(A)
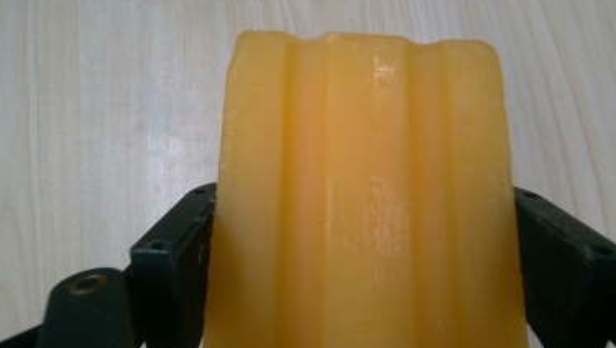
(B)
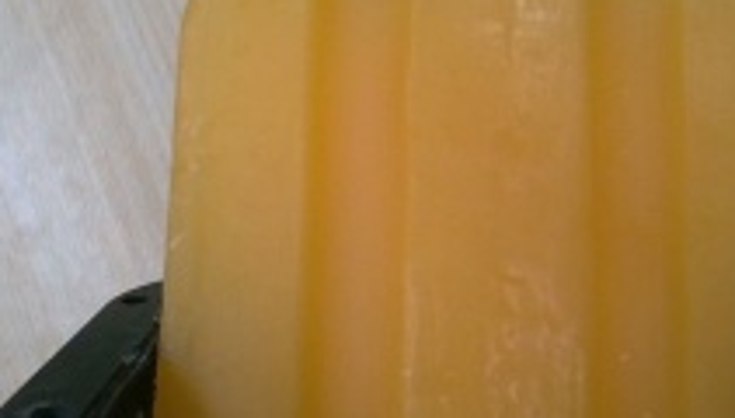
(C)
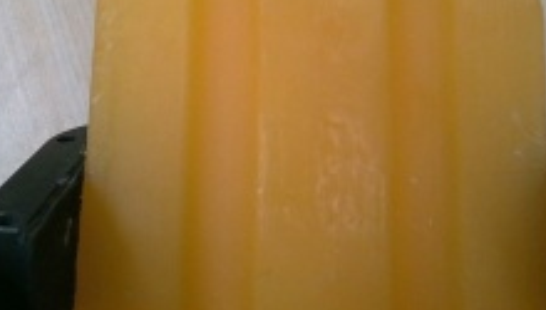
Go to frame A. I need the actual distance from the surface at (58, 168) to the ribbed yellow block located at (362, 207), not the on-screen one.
17.9 cm

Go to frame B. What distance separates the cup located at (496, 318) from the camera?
7.4 cm

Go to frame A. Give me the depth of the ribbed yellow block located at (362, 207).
7.6 cm

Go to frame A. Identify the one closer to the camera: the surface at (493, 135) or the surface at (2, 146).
The surface at (493, 135)

